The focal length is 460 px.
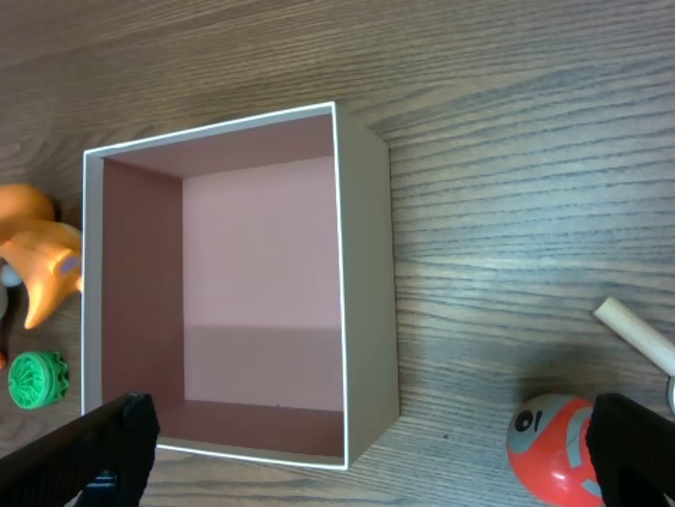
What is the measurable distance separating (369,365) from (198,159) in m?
0.199

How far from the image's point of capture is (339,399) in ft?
1.079

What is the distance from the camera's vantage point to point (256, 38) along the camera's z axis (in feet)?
1.241

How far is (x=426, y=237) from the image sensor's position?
12.16 inches

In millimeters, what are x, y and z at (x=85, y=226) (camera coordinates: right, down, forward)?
(-169, -18, 315)

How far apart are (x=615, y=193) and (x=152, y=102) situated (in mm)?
384

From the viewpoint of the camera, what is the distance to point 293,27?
36.3cm

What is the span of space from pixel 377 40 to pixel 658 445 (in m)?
0.324

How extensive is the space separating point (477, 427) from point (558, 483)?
2.96 inches

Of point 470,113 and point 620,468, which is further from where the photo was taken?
point 470,113

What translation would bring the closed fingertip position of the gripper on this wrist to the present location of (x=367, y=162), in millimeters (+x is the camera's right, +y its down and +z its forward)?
(13, -91, 187)

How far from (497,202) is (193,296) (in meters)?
0.254

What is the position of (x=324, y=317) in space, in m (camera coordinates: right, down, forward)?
(-0.009, 0.047, 0.338)

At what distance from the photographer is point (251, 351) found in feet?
1.188

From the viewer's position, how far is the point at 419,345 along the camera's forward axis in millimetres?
307

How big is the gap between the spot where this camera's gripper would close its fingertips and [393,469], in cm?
24.6

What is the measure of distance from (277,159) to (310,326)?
127 mm

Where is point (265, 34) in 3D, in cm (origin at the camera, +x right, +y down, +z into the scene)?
(-5.9, -17.9, 37.5)

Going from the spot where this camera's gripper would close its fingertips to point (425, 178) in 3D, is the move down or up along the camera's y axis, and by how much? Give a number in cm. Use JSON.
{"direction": "up", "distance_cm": 8.6}

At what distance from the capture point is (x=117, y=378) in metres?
0.325

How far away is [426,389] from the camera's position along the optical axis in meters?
0.304

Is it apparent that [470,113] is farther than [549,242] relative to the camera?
Yes

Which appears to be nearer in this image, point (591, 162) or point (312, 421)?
point (591, 162)

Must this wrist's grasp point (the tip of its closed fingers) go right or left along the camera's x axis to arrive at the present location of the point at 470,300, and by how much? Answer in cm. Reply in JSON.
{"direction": "right", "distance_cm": 8.2}

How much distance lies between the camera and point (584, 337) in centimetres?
26.5

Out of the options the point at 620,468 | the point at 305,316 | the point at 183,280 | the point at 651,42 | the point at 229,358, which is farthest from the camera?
the point at 183,280

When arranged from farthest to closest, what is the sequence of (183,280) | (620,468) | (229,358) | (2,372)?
(2,372) > (183,280) > (229,358) > (620,468)
